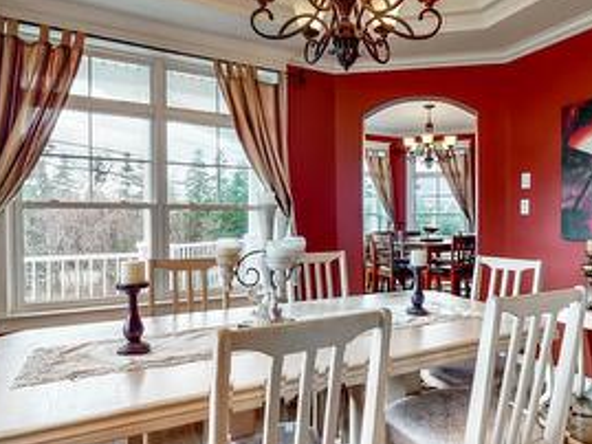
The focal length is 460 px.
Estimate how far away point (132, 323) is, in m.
1.598
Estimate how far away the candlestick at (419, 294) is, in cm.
218.4
